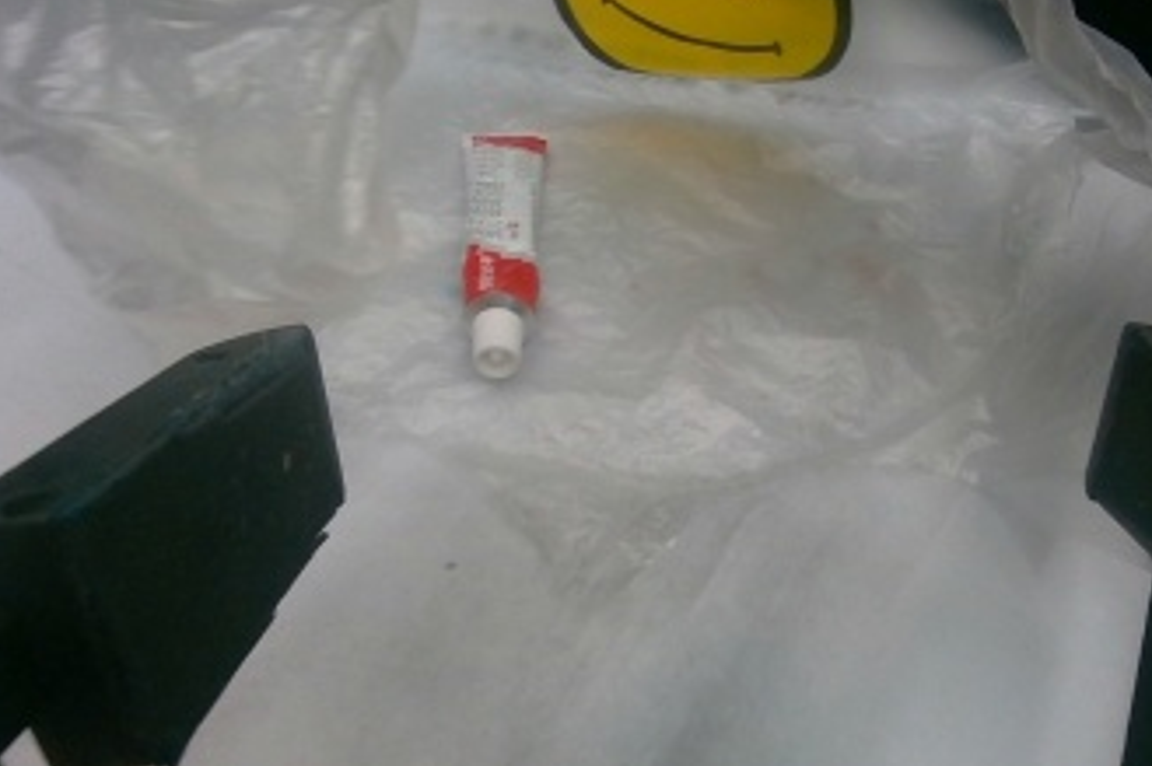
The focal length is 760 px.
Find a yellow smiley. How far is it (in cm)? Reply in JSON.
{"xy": [698, 26], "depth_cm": 30.3}
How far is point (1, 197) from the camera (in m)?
0.246
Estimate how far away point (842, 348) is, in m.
0.259
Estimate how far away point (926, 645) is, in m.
0.193
